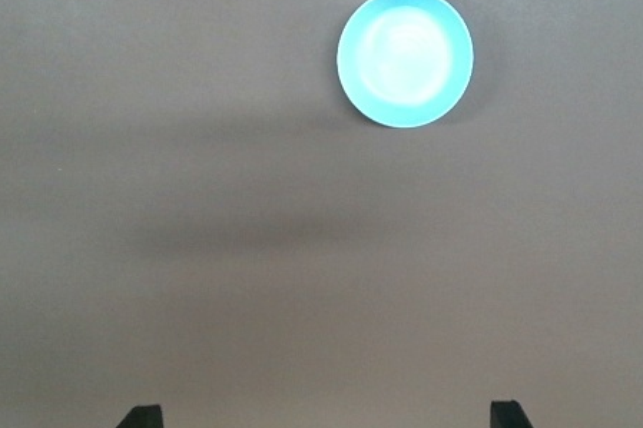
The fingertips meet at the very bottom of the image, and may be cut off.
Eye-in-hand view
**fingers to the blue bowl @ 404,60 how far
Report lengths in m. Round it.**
Close to 0.42m.

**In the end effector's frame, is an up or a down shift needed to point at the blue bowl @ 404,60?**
Go up.

